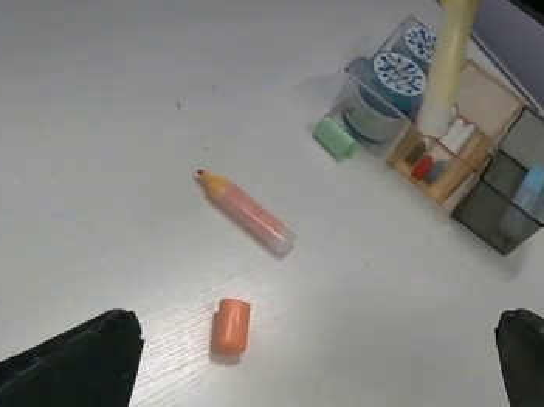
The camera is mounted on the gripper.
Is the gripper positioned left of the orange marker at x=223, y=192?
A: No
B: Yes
A
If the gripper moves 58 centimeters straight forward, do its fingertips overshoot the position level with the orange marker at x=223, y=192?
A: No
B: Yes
B
